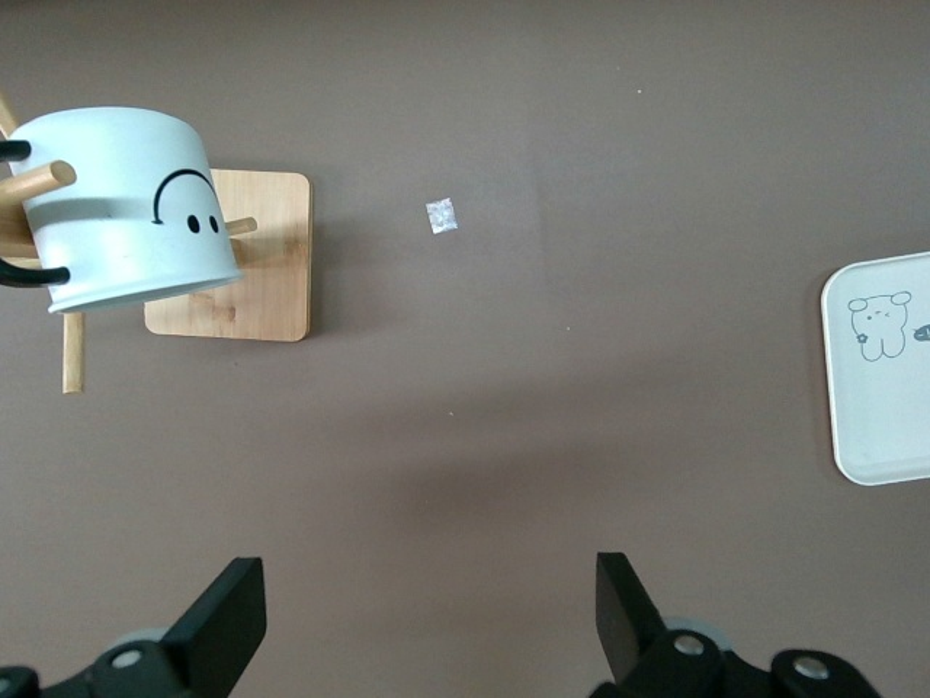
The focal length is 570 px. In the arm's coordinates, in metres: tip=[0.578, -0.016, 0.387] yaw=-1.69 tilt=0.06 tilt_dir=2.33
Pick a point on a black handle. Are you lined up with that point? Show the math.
Black handle: pixel (34, 279)
Spot straight below the gripper: (474, 364)
Error right in the image ≈ -0.190 m
Error up in the image ≈ 0.086 m
Image right, in the arm's axes = (cos(yaw), sin(yaw)) = (cos(-1.69), sin(-1.69)) = (-0.119, -0.993)
Image up, in the arm's axes = (-sin(yaw), cos(yaw)) = (0.993, -0.119)
Move = error right × image right + error up × image up = -0.190 × (-0.119, -0.993) + 0.086 × (0.993, -0.119) = (0.108, 0.178) m
New position = tip + move = (0.578, -0.016) + (0.108, 0.178) = (0.686, 0.162) m
Distance to move = √(0.108² + 0.178²) = 0.208 m
Lined up (within 0.02 m)? 0.208 ≥ 0.02, so no
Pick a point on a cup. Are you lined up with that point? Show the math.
Cup: pixel (134, 233)
Spot straight below the gripper: (474, 364)
Error right in the image ≈ -0.152 m
Error up in the image ≈ 0.108 m
Image right, in the arm's axes = (cos(yaw), sin(yaw)) = (cos(-1.69), sin(-1.69)) = (-0.119, -0.993)
Image up, in the arm's axes = (-sin(yaw), cos(yaw)) = (0.993, -0.119)
Move = error right × image right + error up × image up = -0.152 × (-0.119, -0.993) + 0.108 × (0.993, -0.119) = (0.125, 0.138) m
New position = tip + move = (0.578, -0.016) + (0.125, 0.138) = (0.703, 0.122) m
Distance to move = √(0.125² + 0.138²) = 0.186 m
Lined up (within 0.02 m)? 0.186 ≥ 0.02, so no
